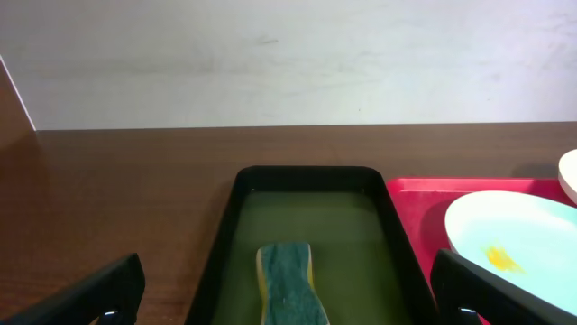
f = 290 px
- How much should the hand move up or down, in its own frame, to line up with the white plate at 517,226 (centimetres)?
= 14.5 down
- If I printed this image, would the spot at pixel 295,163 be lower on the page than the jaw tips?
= no
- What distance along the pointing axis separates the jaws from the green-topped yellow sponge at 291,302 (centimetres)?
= 9.1
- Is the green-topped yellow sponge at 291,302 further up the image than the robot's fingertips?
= no
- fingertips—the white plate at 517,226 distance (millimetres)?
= 369
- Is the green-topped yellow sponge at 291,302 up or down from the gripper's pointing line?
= down
